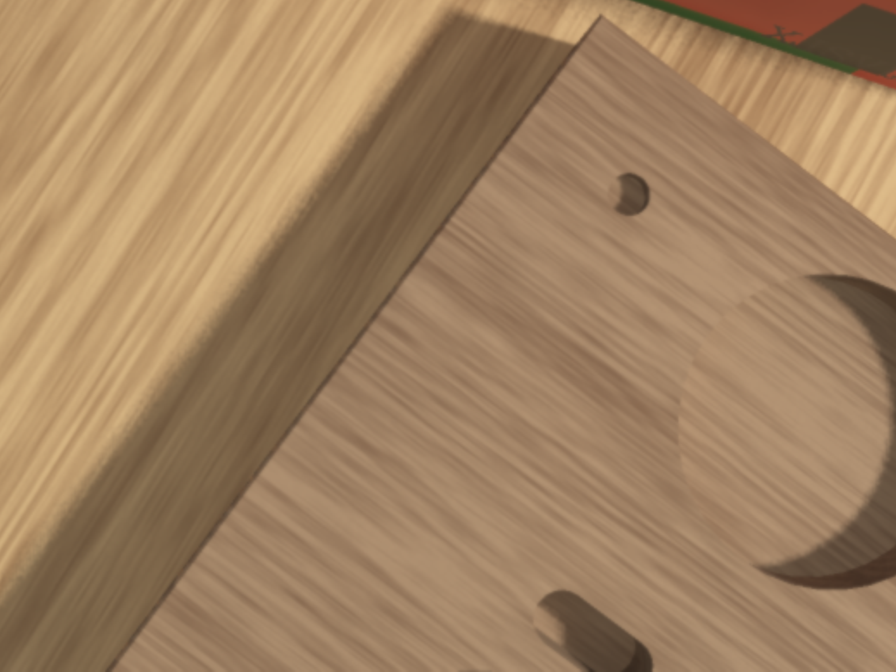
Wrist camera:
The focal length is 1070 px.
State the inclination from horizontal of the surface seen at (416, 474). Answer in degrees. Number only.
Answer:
0
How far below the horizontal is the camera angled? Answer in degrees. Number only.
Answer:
84
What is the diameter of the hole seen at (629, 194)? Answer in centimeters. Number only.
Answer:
0.7
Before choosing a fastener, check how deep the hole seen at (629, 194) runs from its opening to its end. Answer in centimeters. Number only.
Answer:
0.3
